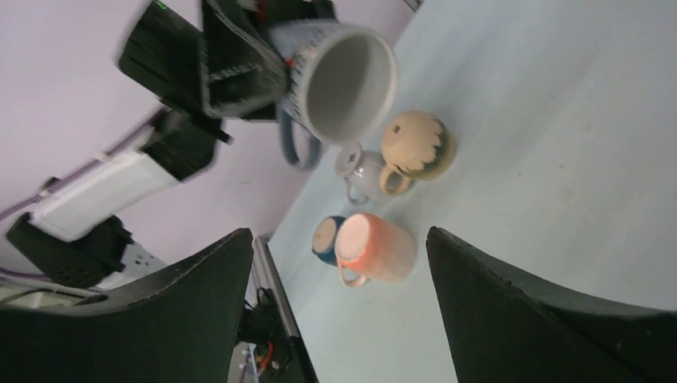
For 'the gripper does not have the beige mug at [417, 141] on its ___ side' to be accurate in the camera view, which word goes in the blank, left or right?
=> Left
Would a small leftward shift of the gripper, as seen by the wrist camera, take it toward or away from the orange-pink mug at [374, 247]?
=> Away from
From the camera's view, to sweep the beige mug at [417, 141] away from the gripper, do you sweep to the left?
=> No
